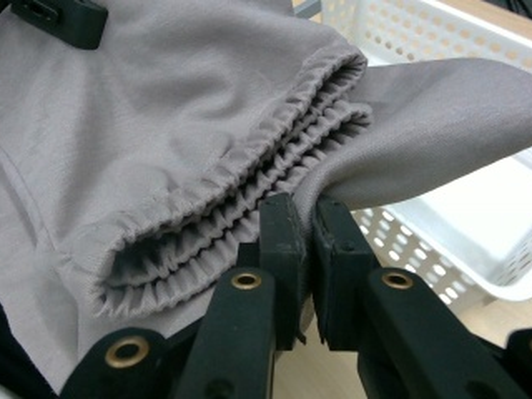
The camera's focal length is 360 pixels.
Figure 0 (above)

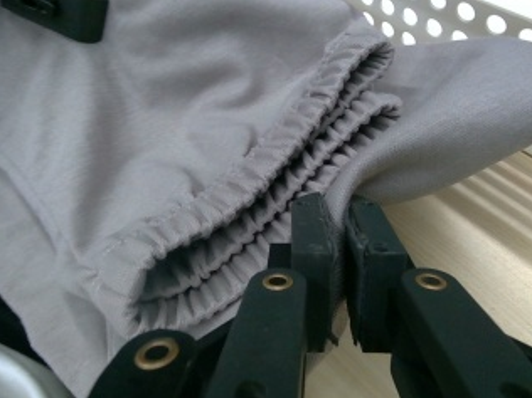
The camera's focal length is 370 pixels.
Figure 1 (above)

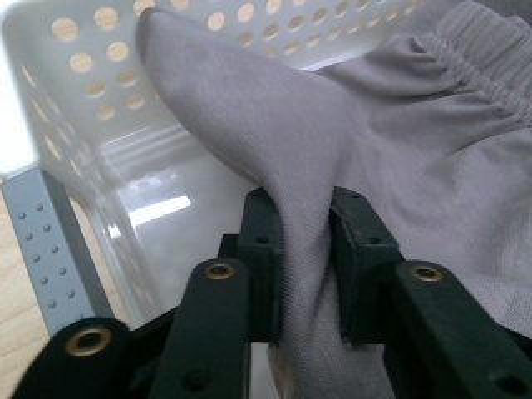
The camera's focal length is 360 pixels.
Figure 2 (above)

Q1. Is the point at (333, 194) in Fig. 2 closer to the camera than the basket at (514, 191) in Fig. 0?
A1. yes

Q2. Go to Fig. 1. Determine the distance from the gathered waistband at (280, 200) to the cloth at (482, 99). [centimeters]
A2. 6.2 cm

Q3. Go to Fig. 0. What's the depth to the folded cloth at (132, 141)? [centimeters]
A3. 17.5 cm

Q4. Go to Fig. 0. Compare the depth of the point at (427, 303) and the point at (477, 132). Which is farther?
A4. the point at (477, 132)

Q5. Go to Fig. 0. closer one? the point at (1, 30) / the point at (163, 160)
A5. the point at (163, 160)

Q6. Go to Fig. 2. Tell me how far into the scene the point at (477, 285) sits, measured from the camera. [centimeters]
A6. 13.1 cm

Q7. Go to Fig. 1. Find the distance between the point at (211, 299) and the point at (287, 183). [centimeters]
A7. 4.3 cm

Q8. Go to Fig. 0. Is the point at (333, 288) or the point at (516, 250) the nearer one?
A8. the point at (333, 288)

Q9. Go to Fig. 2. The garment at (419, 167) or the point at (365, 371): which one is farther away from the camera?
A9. the garment at (419, 167)

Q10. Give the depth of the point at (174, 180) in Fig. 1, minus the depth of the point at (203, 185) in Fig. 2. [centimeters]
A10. -4.0 cm

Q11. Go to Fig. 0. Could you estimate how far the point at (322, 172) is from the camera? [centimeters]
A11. 10.3 cm

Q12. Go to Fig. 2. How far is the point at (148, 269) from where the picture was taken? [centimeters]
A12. 16.9 cm

